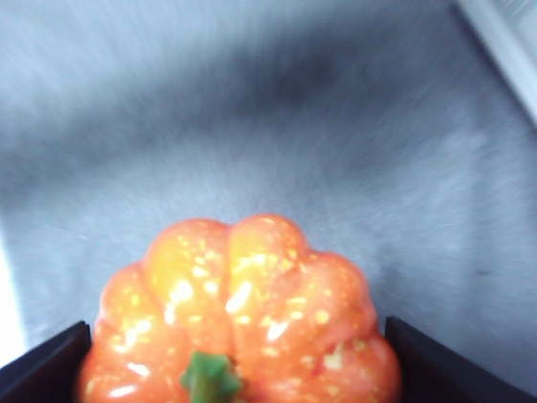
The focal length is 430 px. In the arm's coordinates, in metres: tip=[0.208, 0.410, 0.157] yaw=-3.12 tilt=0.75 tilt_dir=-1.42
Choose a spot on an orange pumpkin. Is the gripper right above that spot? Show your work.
Orange pumpkin: at (262, 319)
Spot straight below the gripper: (240, 333)
Gap right in the image ~ 0.008 m
Gap up in the image ~ -0.001 m
Image right, in the arm's axes = (cos(yaw), sin(yaw)) = (cos(-3.12), sin(-3.12)) = (-1.000, -0.022)
Image up, in the arm's axes = (-sin(yaw), cos(yaw)) = (0.022, -1.000)
Move = gap right * image right + gap up * image up = 0.008 * (-1.000, -0.022) + (-0.001) * (0.022, -1.000) = (-0.008, 0.001) m
Target = tip + move = (0.208, 0.410) + (-0.008, 0.001) = (0.200, 0.411) m
Distance to move = sqrt((-0.008)**2 + 0.001**2) = 0.008 m
Lined up (within 0.02 m)? 0.008 < 0.02, so yes
